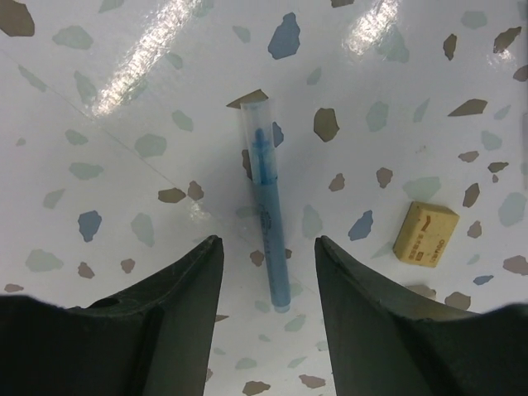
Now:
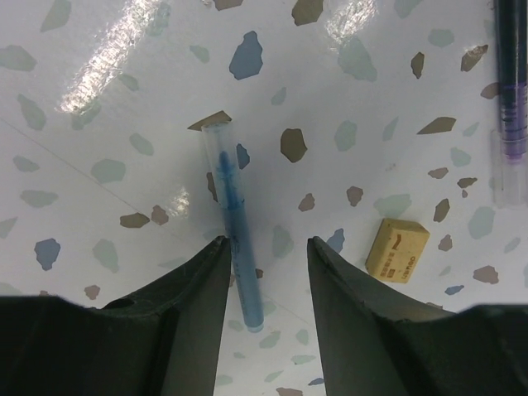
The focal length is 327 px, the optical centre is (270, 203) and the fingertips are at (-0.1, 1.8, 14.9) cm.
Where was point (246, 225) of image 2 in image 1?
[277, 201]
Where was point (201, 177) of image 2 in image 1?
[237, 154]
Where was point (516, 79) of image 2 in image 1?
out of view
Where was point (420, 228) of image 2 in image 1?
[450, 211]
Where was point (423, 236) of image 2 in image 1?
[452, 219]
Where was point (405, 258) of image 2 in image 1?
[433, 240]
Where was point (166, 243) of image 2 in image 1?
[200, 218]
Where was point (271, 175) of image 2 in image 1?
[303, 153]
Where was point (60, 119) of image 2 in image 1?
[110, 95]
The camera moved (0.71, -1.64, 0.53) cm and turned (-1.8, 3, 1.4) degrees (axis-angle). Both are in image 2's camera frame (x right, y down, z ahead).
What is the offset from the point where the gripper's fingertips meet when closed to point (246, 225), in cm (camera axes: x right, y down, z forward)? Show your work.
Match in image 1: (277, 201)
Lens distortion: small
With the camera's turn undone = (277, 201) rotated by (1.8, -3, -1.4) degrees = (260, 191)
Shift in y = 191 − 225 = -34 px
Pixels from centre = 191 − 203 = -12 px
Depth = (focal length × move down − pixels from centre × move ahead) / shift = (327 × (-1.64) − (-12) × 0.53) / (-34) = (-536.28 − (-6.36)) / (-34) = -529.92 / (-34) = 15.6 cm
Right of the camera = (x − centre x) × depth / focal length = (246 − 270) × 15.6 / 327 = -1.1 cm
Down from the camera = (y − centre y) × depth / focal length = (225 − 203) × 15.6 / 327 = 1.0 cm
From the fingertips = (right, down, depth) − fingertips = (-1.1, 1.0, 15.6) − (-0.1, 1.8, 14.9) = (-1.0, -0.8, 0.7) cm
Would closing now pinch that exact spot? maybe
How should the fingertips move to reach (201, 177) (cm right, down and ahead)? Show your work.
Match in image 1: (237, 154)
Lens distortion: small
With the camera's turn undone = (237, 154) rotated by (1.8, -3, -1.4) degrees = (218, 144)
Shift in y = 144 − 177 = -33 px
Pixels from centre = 144 − 203 = -59 px
Depth = (focal length × move down − pixels from centre × move ahead) / shift = (327 × (-1.64) − (-59) × 0.53) / (-33) = (-536.28 − (-31.27)) / (-33) = -505.01 / (-33) = 15.3 cm
Right of the camera = (x − centre x) × depth / focal length = (201 − 270) × 15.3 / 327 = -3.2 cm
Down from the camera = (y − centre y) × depth / focal length = (177 − 203) × 15.3 / 327 = -1.2 cm
From the fingertips = (right, down, depth) − fingertips = (-3.2, -1.2, 15.3) − (-0.1, 1.8, 14.9) = (-3.1, -3.0, 0.4) cm
Would closing now pinch that exact spot? no
